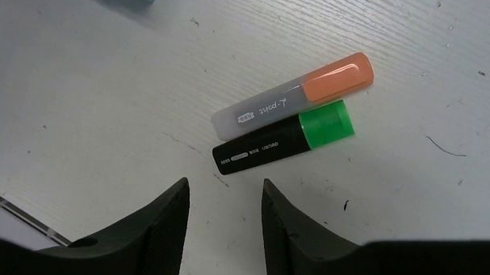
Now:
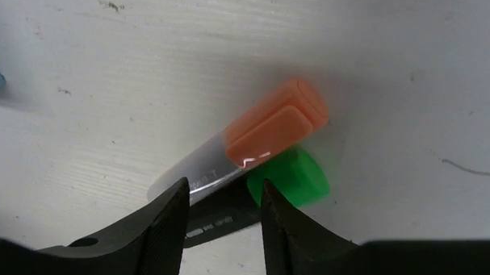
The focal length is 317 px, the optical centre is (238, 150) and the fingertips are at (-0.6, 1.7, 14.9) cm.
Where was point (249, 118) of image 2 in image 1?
[325, 69]
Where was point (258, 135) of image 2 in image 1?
[328, 78]
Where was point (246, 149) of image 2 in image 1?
[316, 87]
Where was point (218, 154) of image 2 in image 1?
[294, 88]
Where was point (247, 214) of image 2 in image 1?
[293, 139]
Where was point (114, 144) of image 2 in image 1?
[205, 72]
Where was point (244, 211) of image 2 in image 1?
[292, 135]
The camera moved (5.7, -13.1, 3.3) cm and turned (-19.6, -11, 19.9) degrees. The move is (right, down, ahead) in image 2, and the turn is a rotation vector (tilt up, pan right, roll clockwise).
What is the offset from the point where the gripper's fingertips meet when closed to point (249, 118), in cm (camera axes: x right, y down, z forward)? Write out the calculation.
Same point in image 1: (325, 69)
Lens distortion: small
Corrected for the turn = (325, 69) rotated by (19.6, 11, -19.9) degrees = (354, -120)
Shift in y = -120 - 118 = -238 px
Pixels from centre = -120 - 150 = -270 px
Depth = (focal length * move down - pixels from centre * move ahead) / shift = (317 * (-13.1) - (-270) * 3.3) / (-238) = (-4152.7 - (-891)) / (-238) = -3261.7 / (-238) = 13.7 cm
Right of the camera = (x - centre x) * depth / focal length = (249 - 238) * 13.7 / 317 = 0.5 cm
Down from the camera = (y - centre y) * depth / focal length = (118 - 150) * 13.7 / 317 = -1.4 cm
From the fingertips = (right, down, depth) - fingertips = (0.5, -1.4, 13.7) - (-0.6, 1.7, 14.9) = (1.1, -3.1, -1.2) cm
Is that point where the fingertips would close? no
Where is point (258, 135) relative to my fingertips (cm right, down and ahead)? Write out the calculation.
Same point in image 1: (328, 78)
Lens distortion: small
Corrected for the turn = (328, 78) rotated by (19.6, 11, -19.9) degrees = (360, -109)
Shift in y = -109 - 135 = -244 px
Pixels from centre = -109 - 150 = -259 px
Depth = (focal length * move down - pixels from centre * move ahead) / shift = (317 * (-13.1) - (-259) * 3.3) / (-244) = (-4152.7 - (-854.7)) / (-244) = -3298 / (-244) = 13.5 cm
Right of the camera = (x - centre x) * depth / focal length = (258 - 238) * 13.5 / 317 = 0.9 cm
Down from the camera = (y - centre y) * depth / focal length = (135 - 150) * 13.5 / 317 = -0.6 cm
From the fingertips = (right, down, depth) - fingertips = (0.9, -0.6, 13.5) - (-0.6, 1.7, 14.9) = (1.5, -2.3, -1.4) cm
Is that point where the fingertips would close? no
